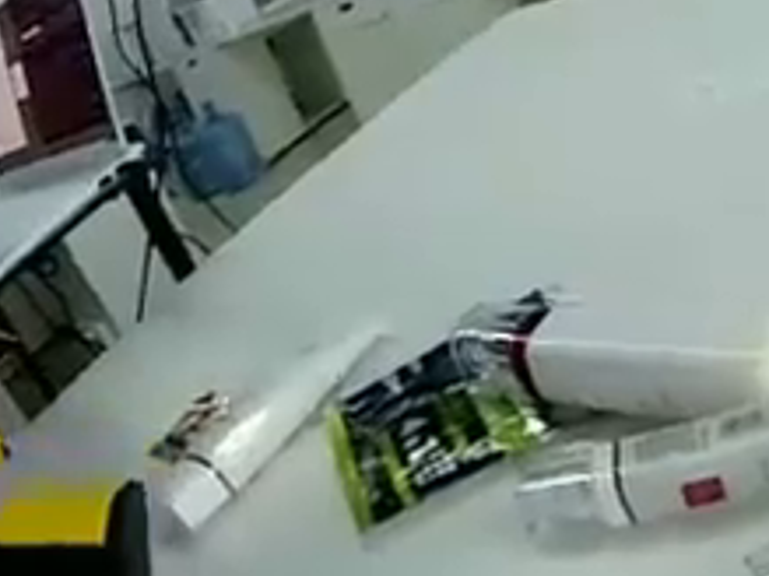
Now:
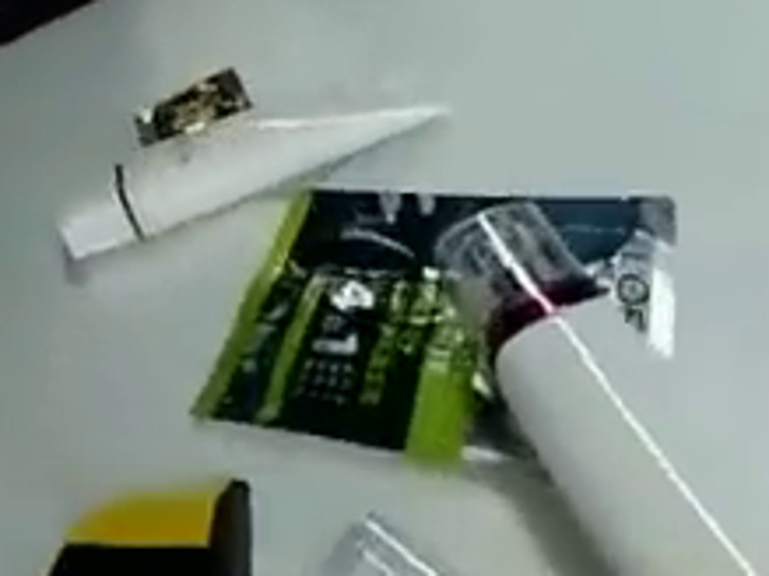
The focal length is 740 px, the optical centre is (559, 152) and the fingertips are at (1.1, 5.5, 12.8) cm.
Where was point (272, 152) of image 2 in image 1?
[286, 391]
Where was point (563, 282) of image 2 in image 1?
[534, 318]
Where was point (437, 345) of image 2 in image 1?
[483, 411]
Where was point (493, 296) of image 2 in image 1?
[497, 356]
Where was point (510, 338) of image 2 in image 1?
[525, 356]
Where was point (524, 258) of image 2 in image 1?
[504, 327]
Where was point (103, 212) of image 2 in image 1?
[196, 483]
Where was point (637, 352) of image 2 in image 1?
[592, 317]
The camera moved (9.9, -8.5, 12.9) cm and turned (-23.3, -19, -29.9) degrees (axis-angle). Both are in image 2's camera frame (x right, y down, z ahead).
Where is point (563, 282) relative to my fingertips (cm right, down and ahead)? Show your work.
Match in image 1: (534, 318)
Lens distortion: small
Corrected for the turn = (534, 318) rotated by (23.3, 19, 29.9) degrees = (774, 55)
Shift in y = 55 − 282 = -227 px
Pixels from centre = 55 − 152 = -97 px
Depth = (focal length × move down − pixels from centre × move ahead) / shift = (740 × (-8.5) − (-97) × 12.9) / (-227) = (-6290 − (-1251.3)) / (-227) = -5038.7 / (-227) = 22.2 cm
Right of the camera = (x − centre x) × depth / focal length = (563 − 559) × 22.2 / 740 = 0.1 cm
Down from the camera = (y − centre y) × depth / focal length = (282 − 152) × 22.2 / 740 = 3.9 cm
Offset = (right, down, depth) − fingertips = (0.1, 3.9, 22.2) − (1.1, 5.5, 12.8) = (-1.0, -1.6, 9.4) cm
If I closed now, would that point be between the fingertips? no
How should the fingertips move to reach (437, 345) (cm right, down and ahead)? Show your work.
Match in image 1: (483, 411)
Lens distortion: small
Corrected for the turn = (483, 411) rotated by (23.3, 19, 29.9) degrees = (683, 105)
Shift in x = 683 − 437 = 246 px
Pixels from centre = 683 − 559 = 124 px
Depth = (focal length × move right − pixels from centre × move ahead) / shift = (740 × 9.9 − 124 × 12.9) / 246 = (7326 − 1599.6) / 246 = 5726.4 / 246 = 23.3 cm
Right of the camera ≈ -4.0 cm
Down from the camera ≈ 6.3 cm
Offset = (right, down, depth) − fingertips = (-4.0, 6.3, 23.3) − (1.1, 5.5, 12.8) = (-5.1, 0.8, 10.5) cm
If I closed now, would that point be between the fingertips? no
